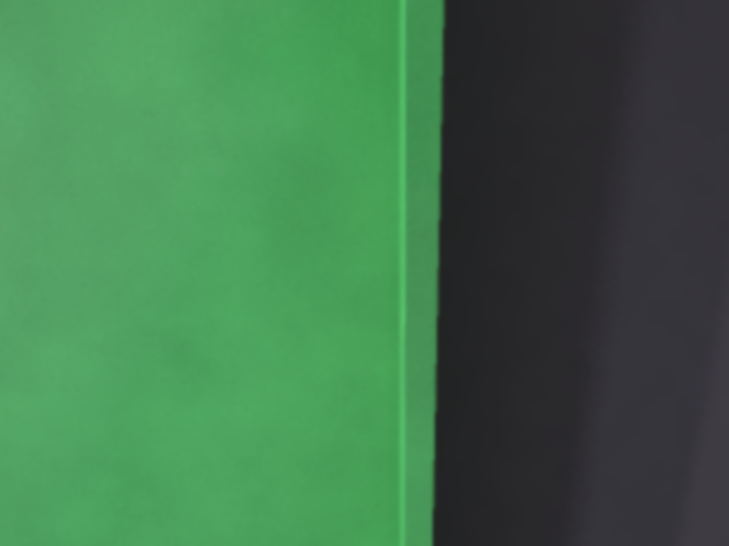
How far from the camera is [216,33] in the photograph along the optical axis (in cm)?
18.3

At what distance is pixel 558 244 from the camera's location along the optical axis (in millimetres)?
206

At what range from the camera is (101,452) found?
0.23m

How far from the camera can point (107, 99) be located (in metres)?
0.19

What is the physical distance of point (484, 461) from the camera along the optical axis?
23.3 cm

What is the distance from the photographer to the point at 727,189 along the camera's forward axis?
0.20 meters

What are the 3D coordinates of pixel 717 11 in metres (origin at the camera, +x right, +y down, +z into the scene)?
(0.071, -0.052, 0.183)

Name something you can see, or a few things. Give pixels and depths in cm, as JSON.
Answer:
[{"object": "tray", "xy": [72, 287], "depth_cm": 20.8}]

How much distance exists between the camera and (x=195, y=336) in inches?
8.41

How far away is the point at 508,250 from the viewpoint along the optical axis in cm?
20.7

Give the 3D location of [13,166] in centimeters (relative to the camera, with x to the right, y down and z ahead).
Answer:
(-7.5, -2.3, 19.5)
